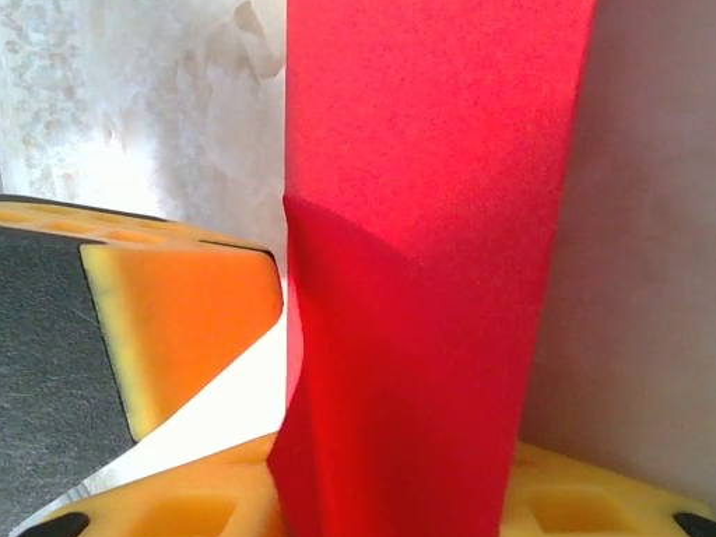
Give the depth of the spot at pixel (378, 99) relative to the camera. Answer in centimetres. Roughly is fine. Answer in a sentence.
Answer: Seen from the camera, the spot at pixel (378, 99) lies at a depth of 10 centimeters.
Of the spot at pixel (25, 480) and the spot at pixel (249, 67), which has the smaller depth? Answer in a sentence.
Answer: In the depth comparison of the spot at pixel (25, 480) and the spot at pixel (249, 67), the closer one is the spot at pixel (25, 480).
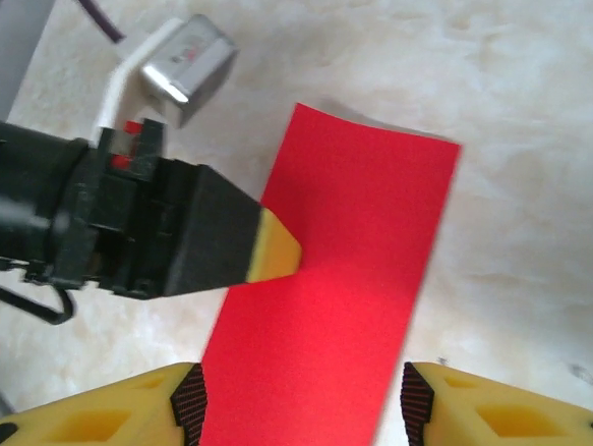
Give the depth of the spot at pixel (364, 30) relative to the camera. Answer in centimetres. Roughly is fine. Answer in a sentence.
Answer: Seen from the camera, the spot at pixel (364, 30) lies at a depth of 26 centimeters.
Of the spot at pixel (154, 96) and the spot at pixel (292, 32), which has the smaller depth? Answer in a sentence.
Answer: In the depth comparison of the spot at pixel (154, 96) and the spot at pixel (292, 32), the closer one is the spot at pixel (154, 96).
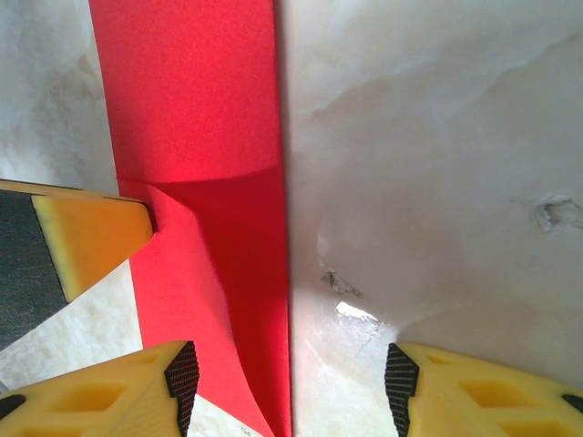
Give the depth of the spot at pixel (84, 105) relative to the camera. Answer in centimetres. Roughly is fine. Answer in a sentence.
Answer: Seen from the camera, the spot at pixel (84, 105) lies at a depth of 16 centimeters.
Of the spot at pixel (45, 193) and the spot at pixel (425, 226), which has the smaller depth? Answer in a sentence.
Answer: In the depth comparison of the spot at pixel (45, 193) and the spot at pixel (425, 226), the closer one is the spot at pixel (425, 226).
